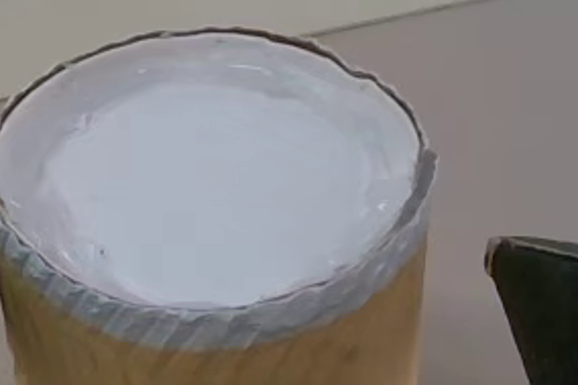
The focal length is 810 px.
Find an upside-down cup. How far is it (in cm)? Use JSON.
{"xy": [210, 314], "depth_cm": 7.9}
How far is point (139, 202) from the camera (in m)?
0.091
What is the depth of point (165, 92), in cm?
10.8
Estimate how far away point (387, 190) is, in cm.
8.8
